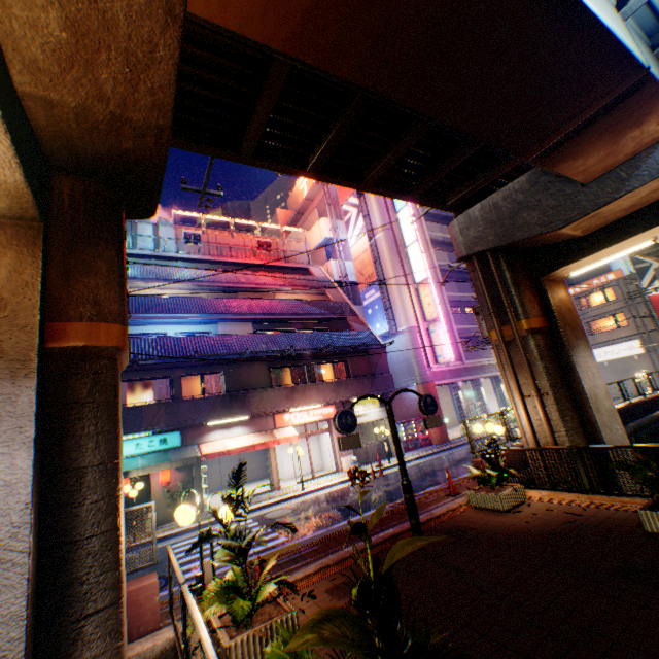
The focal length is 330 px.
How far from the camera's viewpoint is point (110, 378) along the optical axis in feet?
15.0

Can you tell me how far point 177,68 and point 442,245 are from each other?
111 feet

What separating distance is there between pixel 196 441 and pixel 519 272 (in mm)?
16035

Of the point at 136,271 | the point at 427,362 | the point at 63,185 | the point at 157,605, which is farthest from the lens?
the point at 427,362

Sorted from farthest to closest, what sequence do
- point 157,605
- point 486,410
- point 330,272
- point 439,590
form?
1. point 330,272
2. point 486,410
3. point 157,605
4. point 439,590

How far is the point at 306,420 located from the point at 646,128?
17.9 meters

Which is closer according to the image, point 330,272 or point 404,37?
point 404,37

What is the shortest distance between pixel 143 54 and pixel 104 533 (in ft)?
17.5

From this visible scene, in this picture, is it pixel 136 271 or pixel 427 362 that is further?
pixel 427 362

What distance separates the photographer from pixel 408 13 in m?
4.10

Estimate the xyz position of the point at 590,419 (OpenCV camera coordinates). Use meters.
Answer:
(7.72, 2.66, 9.74)

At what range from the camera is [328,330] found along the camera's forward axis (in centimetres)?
2514

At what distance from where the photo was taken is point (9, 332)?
3844 mm

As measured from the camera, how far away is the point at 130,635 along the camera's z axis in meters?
5.71

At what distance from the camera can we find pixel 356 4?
3.91 metres

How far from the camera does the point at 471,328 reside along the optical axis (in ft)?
97.7

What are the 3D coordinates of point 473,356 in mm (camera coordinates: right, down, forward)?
(12499, 2374, 28672)

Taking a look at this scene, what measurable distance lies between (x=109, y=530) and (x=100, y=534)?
97 mm

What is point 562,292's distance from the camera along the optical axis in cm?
1122

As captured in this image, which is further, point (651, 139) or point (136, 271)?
point (136, 271)

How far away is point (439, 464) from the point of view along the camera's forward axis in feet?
58.1

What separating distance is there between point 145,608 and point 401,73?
9824 mm

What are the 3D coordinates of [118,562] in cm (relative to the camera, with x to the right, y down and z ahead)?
(-259, 287, 405)
